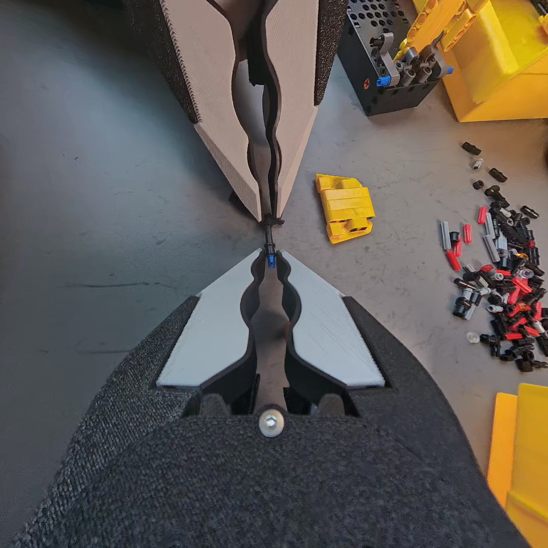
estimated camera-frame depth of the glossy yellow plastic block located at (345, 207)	0.167 m
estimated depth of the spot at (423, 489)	0.042 m
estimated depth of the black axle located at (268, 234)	0.152 m
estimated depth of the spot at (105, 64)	0.158 m
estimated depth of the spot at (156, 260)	0.141 m
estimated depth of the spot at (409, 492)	0.042 m
